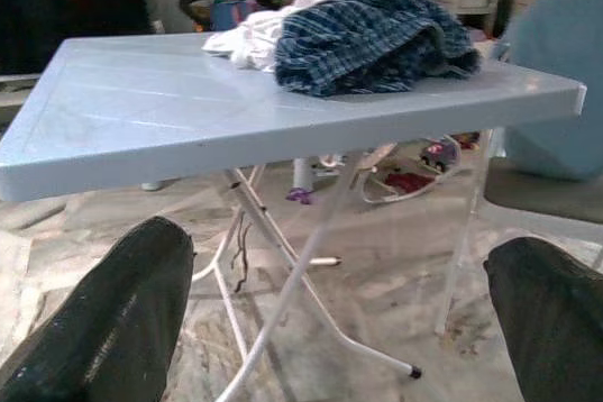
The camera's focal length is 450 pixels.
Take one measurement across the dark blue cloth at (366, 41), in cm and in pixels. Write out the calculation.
Physical span ≈ 28.4 cm
Edge pixels: (276, 47), (469, 36)
Span in pixels = √((469 − 276)² + (47 − 36)²) = 193 px
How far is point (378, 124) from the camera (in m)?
0.560
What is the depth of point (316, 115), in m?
0.561
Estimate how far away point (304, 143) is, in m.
0.534
